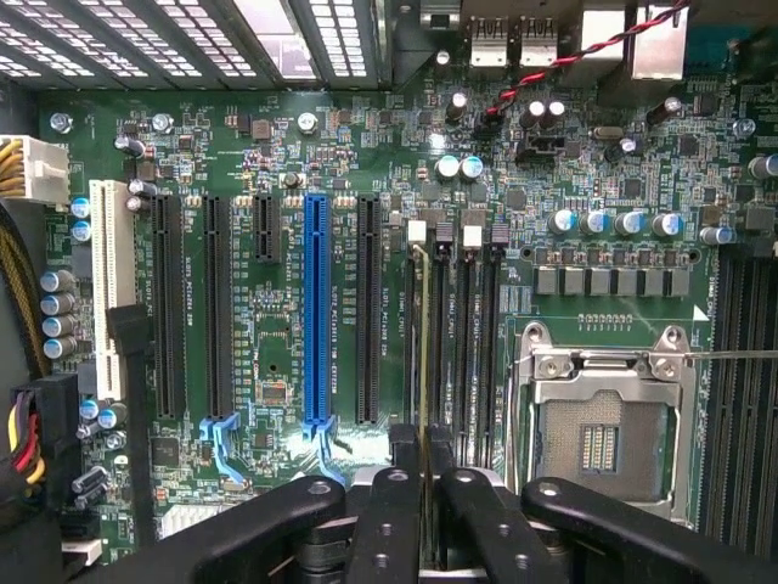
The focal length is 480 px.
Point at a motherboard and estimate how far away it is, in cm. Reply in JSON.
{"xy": [349, 264], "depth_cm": 19.7}
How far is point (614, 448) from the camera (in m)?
0.198
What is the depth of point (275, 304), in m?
0.199
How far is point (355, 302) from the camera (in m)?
0.197
